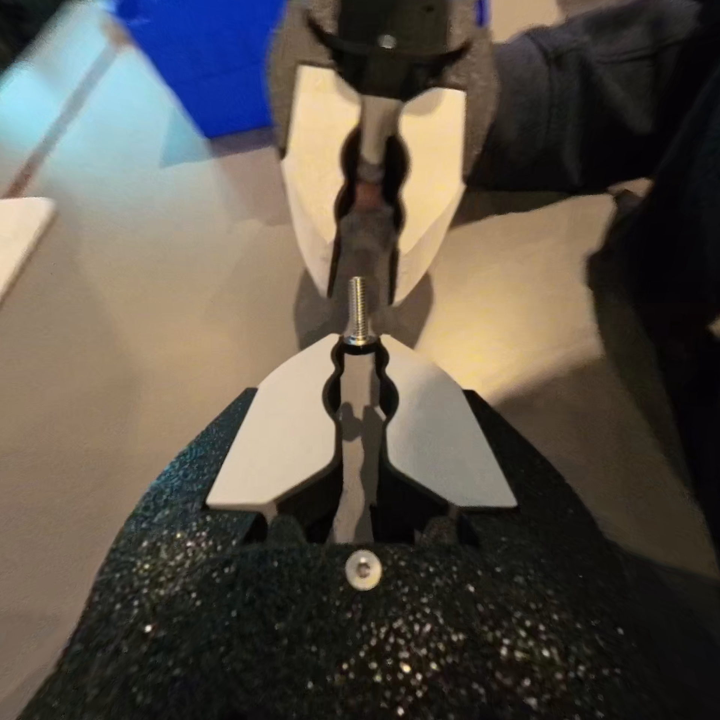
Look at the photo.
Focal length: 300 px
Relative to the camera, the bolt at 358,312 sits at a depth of 0.120m.
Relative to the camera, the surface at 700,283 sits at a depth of 0.144m.
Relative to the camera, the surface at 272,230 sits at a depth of 0.263m.
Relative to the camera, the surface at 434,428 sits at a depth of 0.081m.
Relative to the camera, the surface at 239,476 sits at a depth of 0.069m.
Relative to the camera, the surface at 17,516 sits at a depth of 0.196m.
